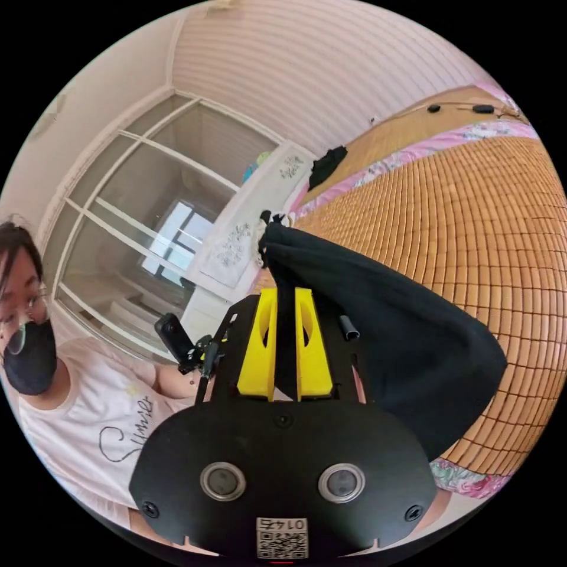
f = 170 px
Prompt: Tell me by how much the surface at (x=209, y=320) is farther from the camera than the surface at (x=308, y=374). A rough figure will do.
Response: Around 1.5 m, I think.

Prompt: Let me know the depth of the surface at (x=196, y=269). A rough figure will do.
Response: The camera is 1.4 m from the surface at (x=196, y=269).

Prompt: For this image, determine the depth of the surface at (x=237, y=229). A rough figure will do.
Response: 1.4 m, roughly.

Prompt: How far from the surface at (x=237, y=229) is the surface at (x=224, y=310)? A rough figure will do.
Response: My estimate is 0.8 m.

